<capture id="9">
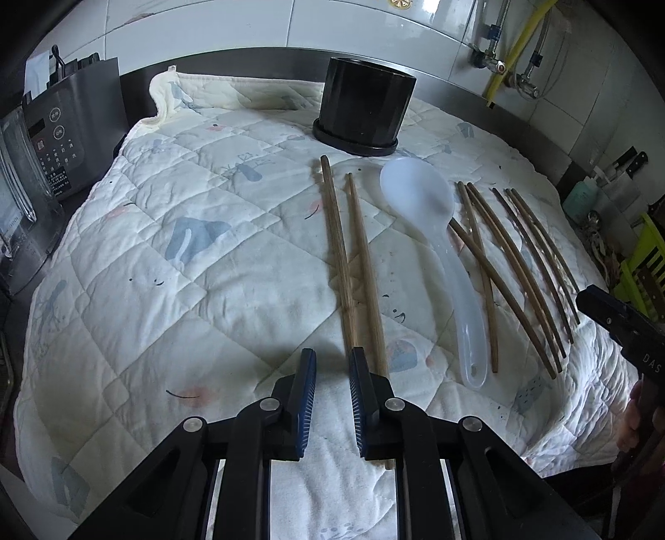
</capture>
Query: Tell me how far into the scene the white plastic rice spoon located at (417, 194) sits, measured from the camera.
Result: 8.9 in
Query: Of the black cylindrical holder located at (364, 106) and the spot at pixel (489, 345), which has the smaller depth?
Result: the spot at pixel (489, 345)
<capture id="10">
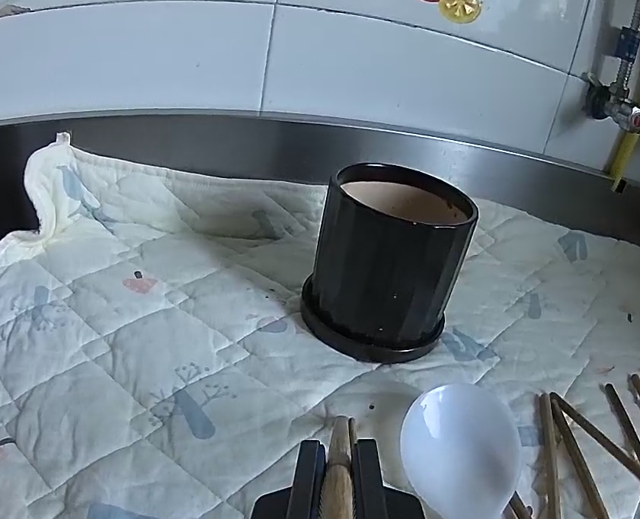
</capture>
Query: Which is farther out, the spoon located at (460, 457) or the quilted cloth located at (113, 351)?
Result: the quilted cloth
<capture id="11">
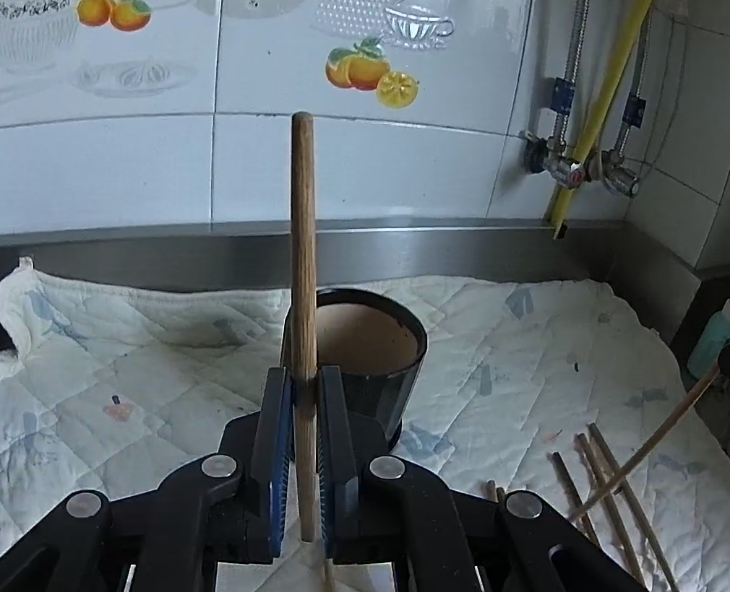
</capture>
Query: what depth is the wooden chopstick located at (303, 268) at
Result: 4.3 in
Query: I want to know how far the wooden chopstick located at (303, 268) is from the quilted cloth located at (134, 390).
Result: 12.8 in
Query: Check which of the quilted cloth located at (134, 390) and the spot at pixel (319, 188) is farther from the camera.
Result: the spot at pixel (319, 188)
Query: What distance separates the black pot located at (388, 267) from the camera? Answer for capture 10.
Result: 11.6 in
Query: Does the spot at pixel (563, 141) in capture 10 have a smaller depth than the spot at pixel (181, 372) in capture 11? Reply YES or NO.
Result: NO
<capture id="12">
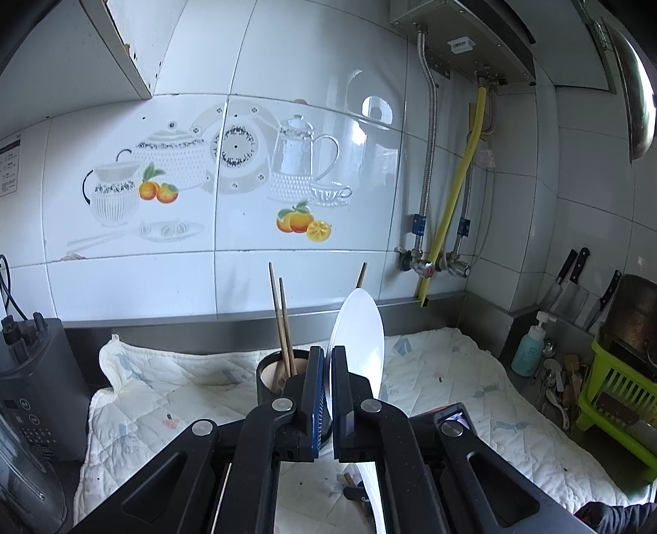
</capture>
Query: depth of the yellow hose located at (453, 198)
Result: 19.7 in
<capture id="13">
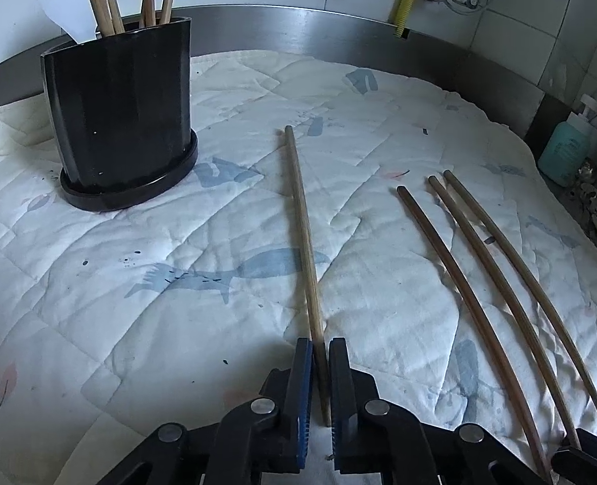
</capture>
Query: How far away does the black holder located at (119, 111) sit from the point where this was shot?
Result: 5.5 in
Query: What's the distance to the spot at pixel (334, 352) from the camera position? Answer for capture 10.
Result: 12.9 in
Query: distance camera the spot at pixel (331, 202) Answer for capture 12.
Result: 17.7 in
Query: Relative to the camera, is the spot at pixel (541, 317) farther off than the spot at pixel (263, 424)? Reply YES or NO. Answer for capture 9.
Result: YES
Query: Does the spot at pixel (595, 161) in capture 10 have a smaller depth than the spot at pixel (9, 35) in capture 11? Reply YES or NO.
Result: NO
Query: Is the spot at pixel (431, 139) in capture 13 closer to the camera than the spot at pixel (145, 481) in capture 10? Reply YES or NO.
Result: NO
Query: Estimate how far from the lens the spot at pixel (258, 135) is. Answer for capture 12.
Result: 14.3 in
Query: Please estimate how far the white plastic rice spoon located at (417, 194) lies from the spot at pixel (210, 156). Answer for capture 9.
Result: 8.7 in
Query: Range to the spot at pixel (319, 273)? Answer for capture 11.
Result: 18.3 in
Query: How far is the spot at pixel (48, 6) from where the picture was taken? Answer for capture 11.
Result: 9.3 in
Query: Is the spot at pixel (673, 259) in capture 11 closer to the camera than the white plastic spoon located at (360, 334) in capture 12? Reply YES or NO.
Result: NO
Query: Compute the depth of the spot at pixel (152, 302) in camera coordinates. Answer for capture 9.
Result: 5.0 in
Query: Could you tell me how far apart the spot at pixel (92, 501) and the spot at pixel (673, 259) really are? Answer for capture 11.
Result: 29.5 in
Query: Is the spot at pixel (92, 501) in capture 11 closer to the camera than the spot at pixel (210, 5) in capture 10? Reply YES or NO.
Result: YES
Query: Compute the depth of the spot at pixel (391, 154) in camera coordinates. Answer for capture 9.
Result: 11.4 in
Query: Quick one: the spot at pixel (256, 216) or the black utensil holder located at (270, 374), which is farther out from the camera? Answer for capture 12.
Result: the spot at pixel (256, 216)
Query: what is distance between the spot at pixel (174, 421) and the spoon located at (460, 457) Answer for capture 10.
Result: 6.8 in
